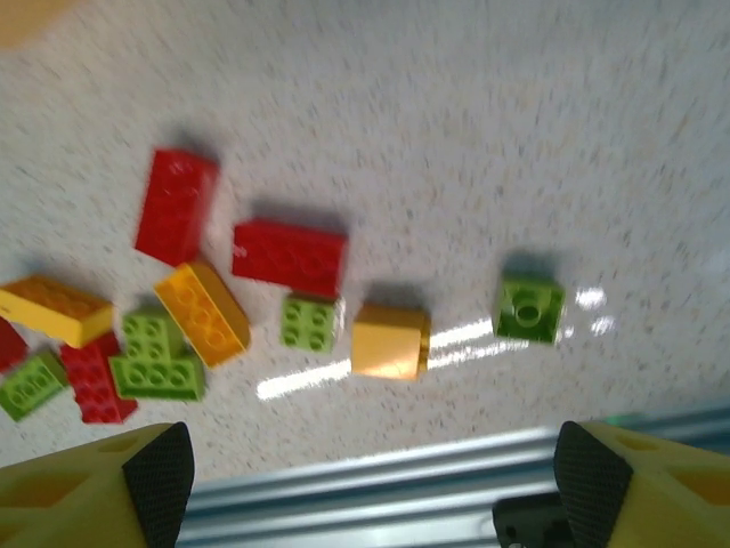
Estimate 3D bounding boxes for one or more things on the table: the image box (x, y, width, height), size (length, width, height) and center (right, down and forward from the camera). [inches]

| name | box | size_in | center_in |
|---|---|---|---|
| yellow toy block | [351, 304, 79, 76] | [1.6, 1.3, 1.3] | [0.7, 1.5, 10.3] |
| red toy block | [135, 150, 84, 117] | [2.6, 1.4, 0.9] | [-4.3, -1.6, 10.5] |
| yellow toy block | [155, 261, 95, 107] | [2.5, 1.4, 0.9] | [-3.9, 0.9, 11.2] |
| green toy block | [123, 307, 62, 55] | [1.4, 1.3, 0.9] | [-5.4, 1.5, 11.6] |

